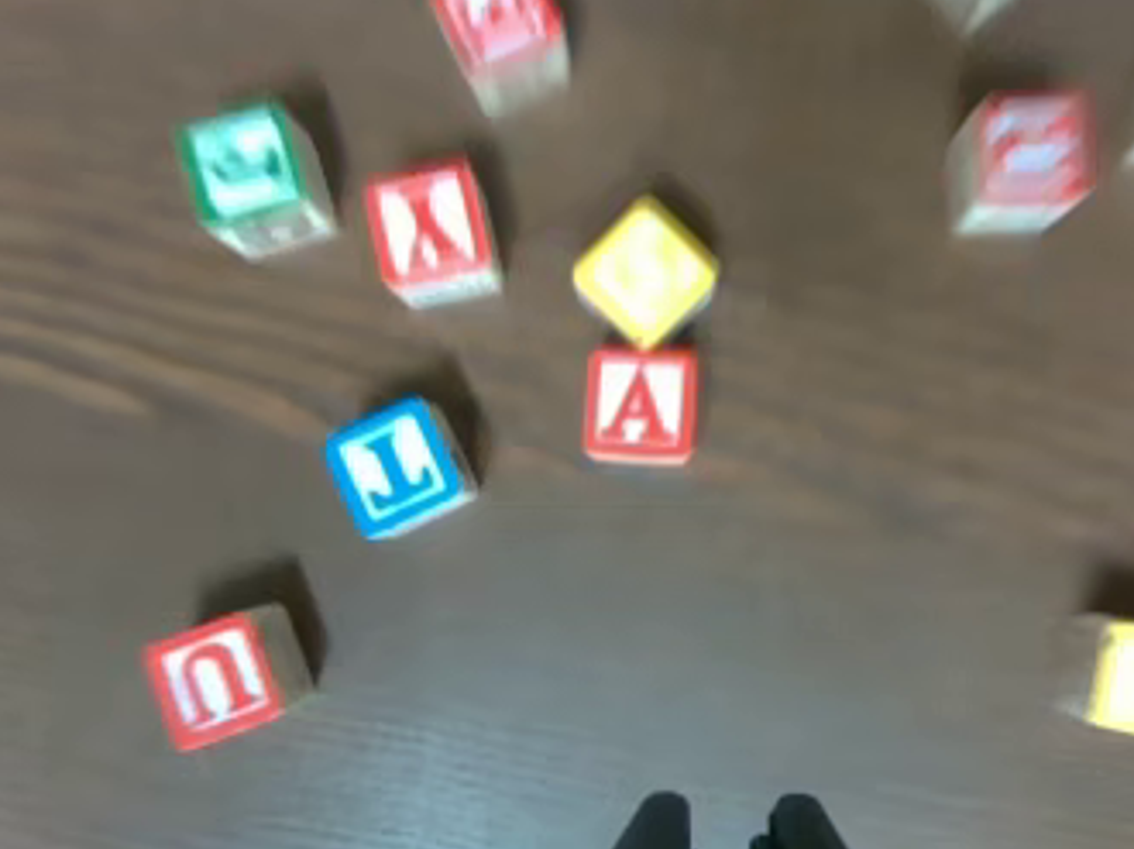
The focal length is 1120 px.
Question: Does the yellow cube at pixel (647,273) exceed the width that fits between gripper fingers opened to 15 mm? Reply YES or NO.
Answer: YES

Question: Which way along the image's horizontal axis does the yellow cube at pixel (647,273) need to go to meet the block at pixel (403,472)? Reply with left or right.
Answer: left

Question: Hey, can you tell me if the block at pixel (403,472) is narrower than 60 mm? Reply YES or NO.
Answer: YES

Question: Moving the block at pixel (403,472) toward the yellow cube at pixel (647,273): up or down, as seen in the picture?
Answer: up

